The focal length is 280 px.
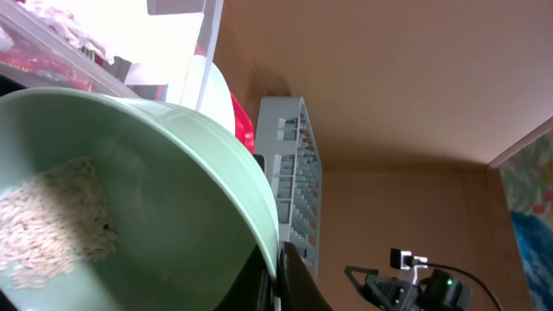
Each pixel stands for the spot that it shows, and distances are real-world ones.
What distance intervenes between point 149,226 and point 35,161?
0.191 feet

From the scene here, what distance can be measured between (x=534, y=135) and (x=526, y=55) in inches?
15.89

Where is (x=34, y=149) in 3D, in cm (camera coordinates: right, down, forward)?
(-9.9, -0.3, 11.3)

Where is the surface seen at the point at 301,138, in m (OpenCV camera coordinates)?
(0.064, -0.046, 0.718)

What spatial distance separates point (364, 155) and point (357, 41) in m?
0.569

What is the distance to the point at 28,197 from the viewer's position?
118 mm

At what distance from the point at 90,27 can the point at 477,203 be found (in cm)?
127.5

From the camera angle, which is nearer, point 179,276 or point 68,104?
point 68,104

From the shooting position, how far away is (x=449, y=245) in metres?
1.033

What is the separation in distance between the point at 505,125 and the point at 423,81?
0.343 metres

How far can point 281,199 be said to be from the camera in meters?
0.583

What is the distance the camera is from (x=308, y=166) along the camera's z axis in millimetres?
820

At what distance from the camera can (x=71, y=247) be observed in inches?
5.10

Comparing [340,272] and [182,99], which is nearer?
[182,99]

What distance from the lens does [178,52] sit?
0.802ft

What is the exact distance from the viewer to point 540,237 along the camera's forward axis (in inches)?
86.66

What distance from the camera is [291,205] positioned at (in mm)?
574

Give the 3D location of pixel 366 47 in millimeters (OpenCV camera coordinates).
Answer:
(183, -221, 569)

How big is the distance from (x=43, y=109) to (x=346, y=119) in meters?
0.796

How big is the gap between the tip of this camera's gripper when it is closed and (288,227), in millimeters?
474

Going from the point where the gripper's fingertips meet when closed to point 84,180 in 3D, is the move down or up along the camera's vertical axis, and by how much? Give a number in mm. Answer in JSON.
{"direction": "up", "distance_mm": 22}

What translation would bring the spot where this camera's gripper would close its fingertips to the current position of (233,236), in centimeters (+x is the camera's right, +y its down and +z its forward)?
(-2.0, 0.5, 4.1)

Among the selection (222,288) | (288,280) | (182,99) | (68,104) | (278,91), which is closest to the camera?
(288,280)

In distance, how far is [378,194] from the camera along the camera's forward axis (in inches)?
45.88

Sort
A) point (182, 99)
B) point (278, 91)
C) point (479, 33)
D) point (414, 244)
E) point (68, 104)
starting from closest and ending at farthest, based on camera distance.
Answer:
point (68, 104), point (182, 99), point (479, 33), point (278, 91), point (414, 244)

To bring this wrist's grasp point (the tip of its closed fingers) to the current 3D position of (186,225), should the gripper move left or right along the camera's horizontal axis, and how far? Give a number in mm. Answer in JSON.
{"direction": "left", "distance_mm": 47}

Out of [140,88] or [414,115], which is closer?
[140,88]
